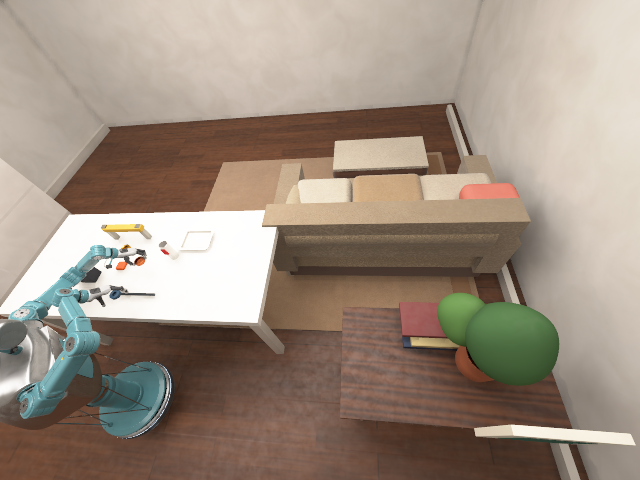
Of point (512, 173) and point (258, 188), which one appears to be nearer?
point (512, 173)

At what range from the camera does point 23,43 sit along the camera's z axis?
350.3 centimetres

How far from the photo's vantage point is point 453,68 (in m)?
3.529

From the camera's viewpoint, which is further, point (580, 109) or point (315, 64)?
point (315, 64)

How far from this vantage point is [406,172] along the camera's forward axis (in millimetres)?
2784

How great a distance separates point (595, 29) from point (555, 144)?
621 millimetres

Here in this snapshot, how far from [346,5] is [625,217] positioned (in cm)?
321.8

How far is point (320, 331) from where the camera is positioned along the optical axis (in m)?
2.304

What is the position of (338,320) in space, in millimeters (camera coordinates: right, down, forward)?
(151, 657, 2310)

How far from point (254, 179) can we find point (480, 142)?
2571 millimetres

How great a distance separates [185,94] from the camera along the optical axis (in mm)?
4066

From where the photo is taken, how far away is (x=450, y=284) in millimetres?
2373

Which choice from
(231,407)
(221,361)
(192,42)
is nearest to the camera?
(231,407)

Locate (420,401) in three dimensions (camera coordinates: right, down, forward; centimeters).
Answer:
(47.5, 76.3, 133.8)

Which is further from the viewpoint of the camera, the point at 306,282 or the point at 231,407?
the point at 306,282

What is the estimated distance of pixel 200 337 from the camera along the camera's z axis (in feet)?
7.858

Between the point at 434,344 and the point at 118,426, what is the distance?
204.3 centimetres

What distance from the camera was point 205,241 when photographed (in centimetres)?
189.4

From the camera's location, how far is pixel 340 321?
2304 mm

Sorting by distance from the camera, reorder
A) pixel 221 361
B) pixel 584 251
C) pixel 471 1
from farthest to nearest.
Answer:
1. pixel 471 1
2. pixel 221 361
3. pixel 584 251

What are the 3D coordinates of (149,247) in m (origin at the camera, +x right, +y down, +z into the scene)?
(-1.159, 0.051, 1.926)

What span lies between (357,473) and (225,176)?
10.415ft

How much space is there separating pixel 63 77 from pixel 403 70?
4.675 m
